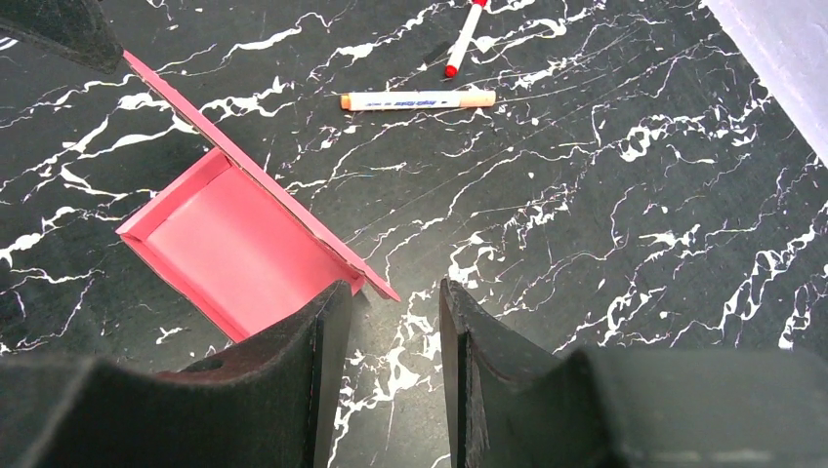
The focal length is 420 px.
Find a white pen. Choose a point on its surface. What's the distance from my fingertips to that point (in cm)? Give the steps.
Where the fingertips would meet: pixel (392, 288), depth ≈ 14.9 cm
White pen: pixel (394, 99), depth ≈ 31.9 cm
Ahead = object depth - fingertip depth = 31.9 - 14.9 = 17.0 cm
Right of the fingertips ≈ -0.7 cm
Down from the fingertips ≈ -12.2 cm
Distance = sqrt(ahead^2 + right^2 + down^2) = sqrt(17.0^2 + (-0.7)^2 + (-12.2)^2) = 20.9 cm
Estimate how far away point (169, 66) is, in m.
0.298
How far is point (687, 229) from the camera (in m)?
0.362
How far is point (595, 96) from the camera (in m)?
0.373
